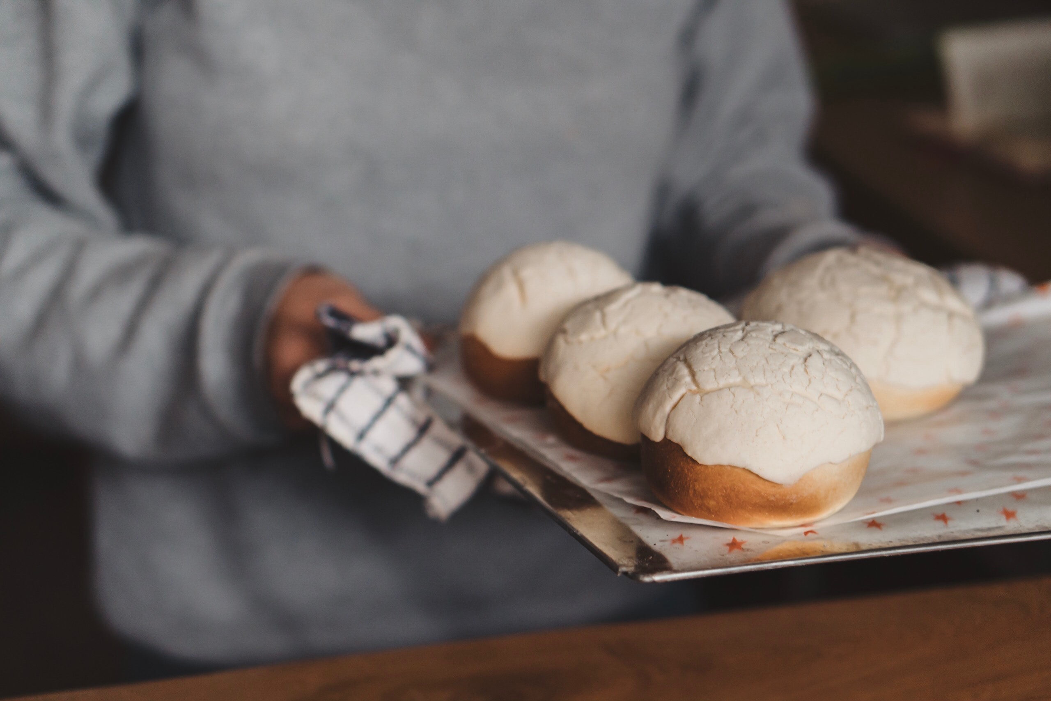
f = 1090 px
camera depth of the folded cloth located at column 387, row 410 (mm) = 594
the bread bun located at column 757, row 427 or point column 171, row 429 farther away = point column 171, row 429
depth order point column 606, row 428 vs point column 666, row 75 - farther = point column 666, row 75
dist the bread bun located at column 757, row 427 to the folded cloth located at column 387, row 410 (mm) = 215
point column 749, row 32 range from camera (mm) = 855
